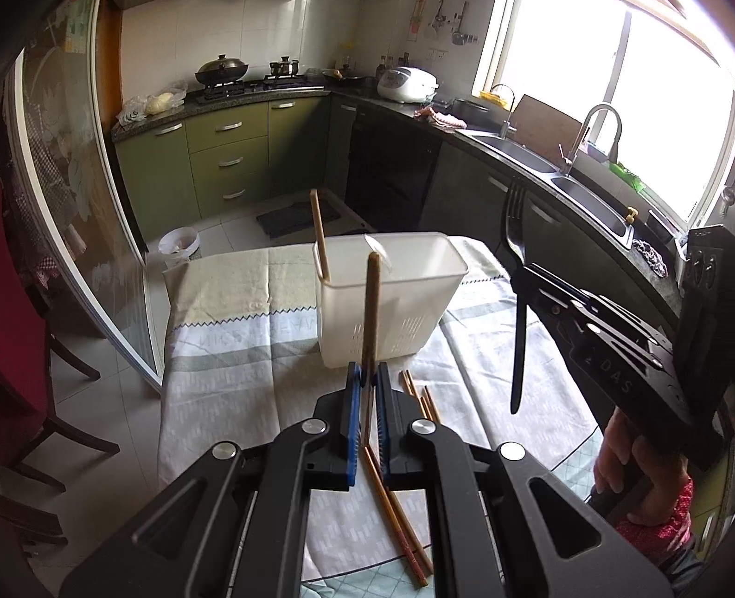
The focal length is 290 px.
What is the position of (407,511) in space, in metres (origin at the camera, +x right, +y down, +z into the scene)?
(0.044, 0.228, 0.243)

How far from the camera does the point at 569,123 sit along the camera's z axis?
2.981 feet

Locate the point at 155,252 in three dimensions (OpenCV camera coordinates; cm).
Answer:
(-129.6, -28.6, 138.1)

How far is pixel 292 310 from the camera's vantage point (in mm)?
399

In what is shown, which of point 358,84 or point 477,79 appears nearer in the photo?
point 477,79

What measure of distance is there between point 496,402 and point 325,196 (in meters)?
1.824

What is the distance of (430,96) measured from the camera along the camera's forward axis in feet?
4.191

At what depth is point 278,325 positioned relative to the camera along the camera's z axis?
14.92 inches

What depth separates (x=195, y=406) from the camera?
28.2 cm

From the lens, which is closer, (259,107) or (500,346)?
(500,346)

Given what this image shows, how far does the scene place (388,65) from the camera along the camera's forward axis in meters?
1.420

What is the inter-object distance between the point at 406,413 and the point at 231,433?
27.6 centimetres

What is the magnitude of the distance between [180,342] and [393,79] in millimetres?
1549

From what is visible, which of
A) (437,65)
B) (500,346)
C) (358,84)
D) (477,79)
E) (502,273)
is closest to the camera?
(500,346)

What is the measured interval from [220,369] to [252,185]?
1565 millimetres

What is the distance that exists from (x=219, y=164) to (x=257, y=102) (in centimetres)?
40.8

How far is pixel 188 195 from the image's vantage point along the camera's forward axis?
1329mm

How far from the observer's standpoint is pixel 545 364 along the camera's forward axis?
1.293 ft

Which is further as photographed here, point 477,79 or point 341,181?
point 341,181

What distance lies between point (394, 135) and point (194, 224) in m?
1.270

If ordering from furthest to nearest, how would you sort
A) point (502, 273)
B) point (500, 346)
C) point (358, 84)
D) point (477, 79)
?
point (358, 84), point (477, 79), point (502, 273), point (500, 346)

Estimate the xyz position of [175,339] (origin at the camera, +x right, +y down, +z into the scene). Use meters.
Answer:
(-0.268, 0.056, 0.330)

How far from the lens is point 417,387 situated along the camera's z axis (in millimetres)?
348
